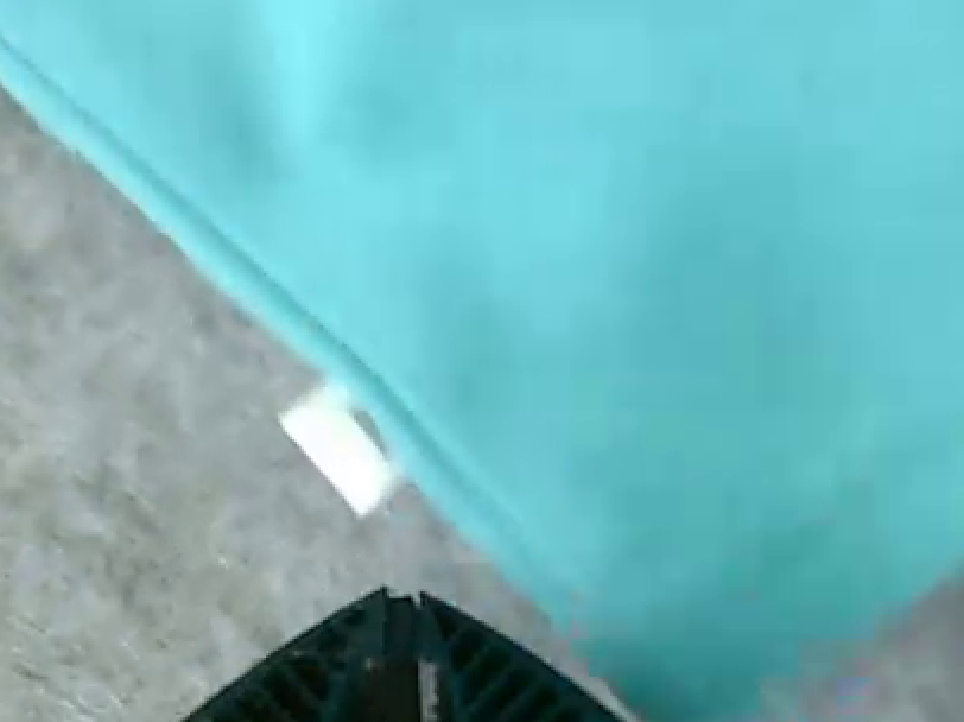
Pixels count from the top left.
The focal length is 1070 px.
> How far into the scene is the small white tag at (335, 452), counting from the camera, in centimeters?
15.2 centimeters
